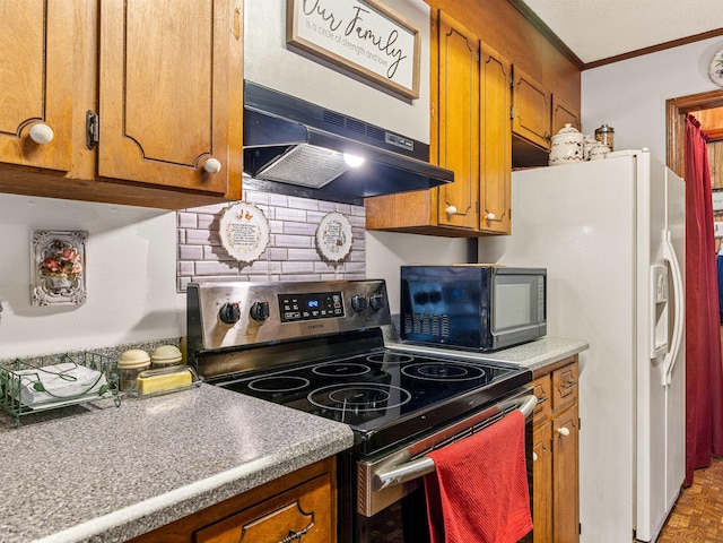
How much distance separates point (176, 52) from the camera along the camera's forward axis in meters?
1.02

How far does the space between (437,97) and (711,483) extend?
8.94 ft

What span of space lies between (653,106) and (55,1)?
3.15 metres

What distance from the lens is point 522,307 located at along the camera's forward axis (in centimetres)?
204

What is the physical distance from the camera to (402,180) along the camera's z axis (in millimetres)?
1711

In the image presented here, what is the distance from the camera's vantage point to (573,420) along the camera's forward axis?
206cm

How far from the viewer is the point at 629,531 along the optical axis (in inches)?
81.0

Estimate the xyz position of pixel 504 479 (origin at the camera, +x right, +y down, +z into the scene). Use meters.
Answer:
(0.36, 0.52, 1.25)

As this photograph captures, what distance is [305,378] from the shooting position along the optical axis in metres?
1.41

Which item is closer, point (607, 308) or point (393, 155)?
point (393, 155)

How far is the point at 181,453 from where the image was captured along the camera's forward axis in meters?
0.78

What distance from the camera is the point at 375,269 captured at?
6.89 ft

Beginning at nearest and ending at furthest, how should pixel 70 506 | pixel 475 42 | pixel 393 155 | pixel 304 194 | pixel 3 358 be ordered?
pixel 70 506
pixel 3 358
pixel 393 155
pixel 304 194
pixel 475 42

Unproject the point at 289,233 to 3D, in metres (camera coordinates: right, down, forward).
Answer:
(-0.25, -0.13, 1.72)

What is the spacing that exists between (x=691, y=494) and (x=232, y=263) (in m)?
2.78

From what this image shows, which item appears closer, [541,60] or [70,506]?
[70,506]

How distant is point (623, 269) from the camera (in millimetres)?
2105

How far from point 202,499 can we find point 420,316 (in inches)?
54.5

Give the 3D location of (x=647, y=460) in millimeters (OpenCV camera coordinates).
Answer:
(1205, 796, 2072)

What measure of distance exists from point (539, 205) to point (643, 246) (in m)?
0.48

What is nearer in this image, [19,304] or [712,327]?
[19,304]

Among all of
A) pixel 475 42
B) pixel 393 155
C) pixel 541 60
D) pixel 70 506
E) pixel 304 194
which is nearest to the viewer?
pixel 70 506

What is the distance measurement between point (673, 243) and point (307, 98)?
80.2 inches
